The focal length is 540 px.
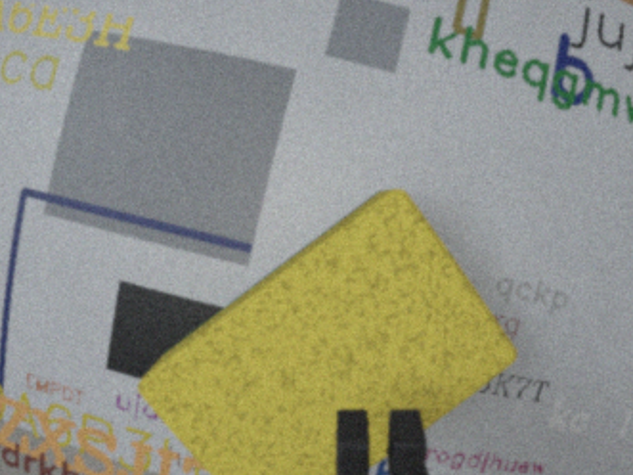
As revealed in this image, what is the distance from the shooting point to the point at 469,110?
0.667ft

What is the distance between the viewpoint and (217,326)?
0.169 metres

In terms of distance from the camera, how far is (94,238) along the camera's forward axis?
0.672ft

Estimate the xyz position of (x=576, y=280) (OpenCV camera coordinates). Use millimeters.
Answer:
(110, 18, 209)

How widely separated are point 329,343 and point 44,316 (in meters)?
0.126

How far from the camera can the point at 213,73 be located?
0.201 metres

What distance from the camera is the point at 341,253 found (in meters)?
0.167

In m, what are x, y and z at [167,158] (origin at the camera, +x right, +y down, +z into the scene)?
(-0.058, -0.031, 0.203)

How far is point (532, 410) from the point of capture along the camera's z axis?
0.698 feet

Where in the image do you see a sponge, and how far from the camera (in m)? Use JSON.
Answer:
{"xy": [326, 355], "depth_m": 0.169}

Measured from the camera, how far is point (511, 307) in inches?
8.24

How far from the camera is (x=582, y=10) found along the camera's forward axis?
0.201m
